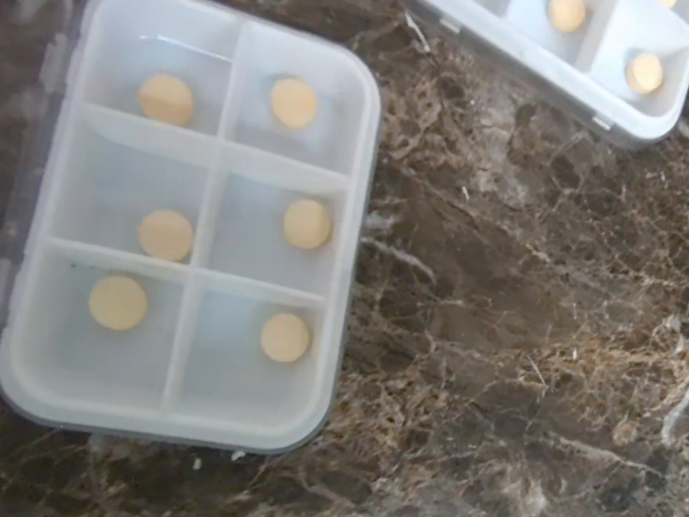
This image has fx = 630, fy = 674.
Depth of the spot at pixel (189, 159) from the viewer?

Looking through the camera, the spot at pixel (189, 159) is about 161 millimetres away.

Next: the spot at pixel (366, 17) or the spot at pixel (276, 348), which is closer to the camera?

Of the spot at pixel (276, 348) and the spot at pixel (366, 17), the one nearer the lens is the spot at pixel (276, 348).

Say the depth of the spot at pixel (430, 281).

The camera is separated from the spot at pixel (430, 281) by 177 millimetres.

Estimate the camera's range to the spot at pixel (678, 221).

The camera sees the spot at pixel (678, 221) at a depth of 191 millimetres.

